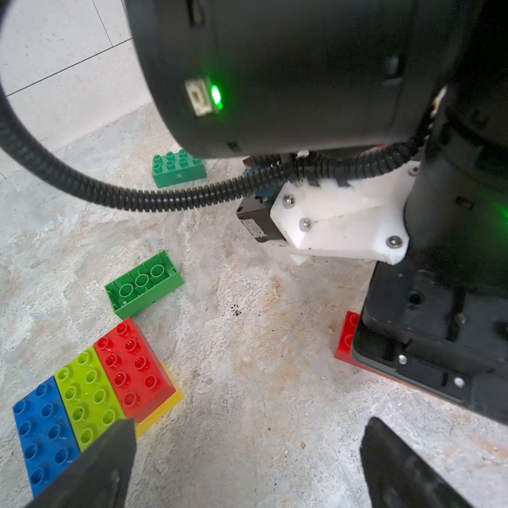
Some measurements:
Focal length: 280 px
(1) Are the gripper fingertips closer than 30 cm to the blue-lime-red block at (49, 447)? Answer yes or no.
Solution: yes
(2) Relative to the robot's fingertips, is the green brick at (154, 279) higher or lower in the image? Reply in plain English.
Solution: In the image, the green brick at (154, 279) appears higher than the robot's fingertips.
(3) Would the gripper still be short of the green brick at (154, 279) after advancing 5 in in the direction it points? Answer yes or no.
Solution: yes
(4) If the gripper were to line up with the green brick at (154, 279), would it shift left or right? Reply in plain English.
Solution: The green brick at (154, 279) is positioned to the gripper's left.
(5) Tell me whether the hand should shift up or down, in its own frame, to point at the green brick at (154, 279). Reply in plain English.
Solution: In the tool frame, pointing straight at the green brick at (154, 279) requires the gripper to move down.
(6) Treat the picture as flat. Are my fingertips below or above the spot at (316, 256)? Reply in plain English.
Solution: The fingertips appear below the spot at (316, 256) in the picture.
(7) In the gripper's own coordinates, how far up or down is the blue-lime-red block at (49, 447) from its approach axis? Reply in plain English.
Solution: The TCP, moving up or down in the gripper's own frame to center on the blue-lime-red block at (49, 447), needs to go 8.8 cm down.
